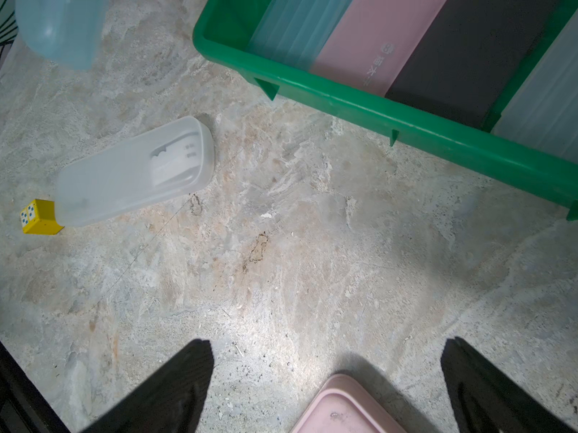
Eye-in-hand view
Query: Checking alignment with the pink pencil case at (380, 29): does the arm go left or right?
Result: right
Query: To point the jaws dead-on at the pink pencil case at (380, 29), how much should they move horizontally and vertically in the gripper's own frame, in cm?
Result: right by 5.0, then up by 12.9
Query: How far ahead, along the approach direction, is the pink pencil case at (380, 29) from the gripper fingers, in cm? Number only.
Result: 20.1
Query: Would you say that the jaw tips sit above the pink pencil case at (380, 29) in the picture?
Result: no
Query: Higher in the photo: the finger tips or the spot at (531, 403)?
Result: the finger tips
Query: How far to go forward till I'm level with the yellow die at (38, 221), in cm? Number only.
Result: 18.6
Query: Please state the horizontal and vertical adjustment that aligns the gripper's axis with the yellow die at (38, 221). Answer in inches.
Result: left by 13.2, then down by 1.8
